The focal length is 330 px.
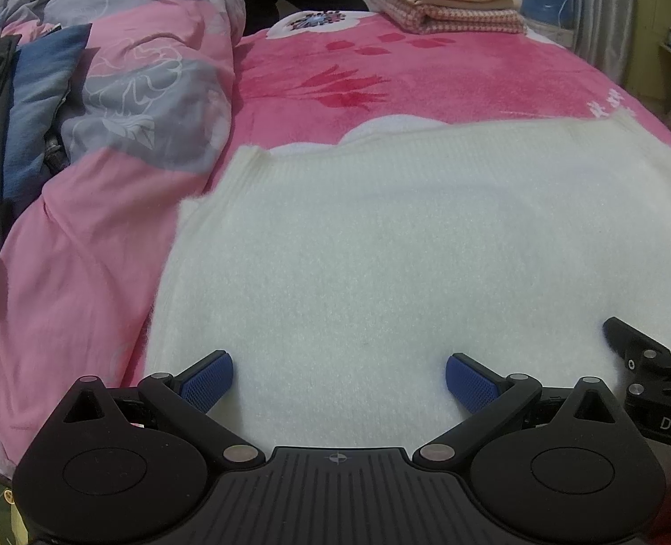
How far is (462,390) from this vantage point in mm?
120

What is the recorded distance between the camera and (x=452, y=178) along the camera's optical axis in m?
0.20

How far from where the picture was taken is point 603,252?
151 mm

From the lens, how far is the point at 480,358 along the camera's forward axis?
0.456 ft

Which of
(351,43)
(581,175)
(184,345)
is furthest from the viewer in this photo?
(351,43)

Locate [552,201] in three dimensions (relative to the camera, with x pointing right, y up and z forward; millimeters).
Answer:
(138, 46, 177)

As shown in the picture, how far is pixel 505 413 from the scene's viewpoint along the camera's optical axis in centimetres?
7.3

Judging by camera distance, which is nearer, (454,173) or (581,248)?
(581,248)

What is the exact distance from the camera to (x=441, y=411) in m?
0.13

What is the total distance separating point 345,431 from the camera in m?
0.13

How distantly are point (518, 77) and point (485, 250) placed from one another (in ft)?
1.03

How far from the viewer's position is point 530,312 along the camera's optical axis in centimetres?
14.4

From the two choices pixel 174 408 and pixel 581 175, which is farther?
pixel 581 175

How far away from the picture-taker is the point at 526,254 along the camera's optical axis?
15.9 centimetres

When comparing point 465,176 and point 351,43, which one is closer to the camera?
point 465,176

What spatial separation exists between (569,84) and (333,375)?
44.6 centimetres

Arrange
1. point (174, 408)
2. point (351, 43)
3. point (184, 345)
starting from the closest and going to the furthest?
point (174, 408)
point (184, 345)
point (351, 43)

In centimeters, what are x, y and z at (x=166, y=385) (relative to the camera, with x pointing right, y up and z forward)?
(-5.5, -3.7, 9.4)

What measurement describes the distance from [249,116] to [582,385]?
37.5 centimetres

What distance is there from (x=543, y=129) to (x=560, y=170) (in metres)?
0.05

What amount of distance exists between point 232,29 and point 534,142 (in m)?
0.48

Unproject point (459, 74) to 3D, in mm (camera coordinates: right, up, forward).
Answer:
(150, 241, 333)

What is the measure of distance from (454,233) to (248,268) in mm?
111
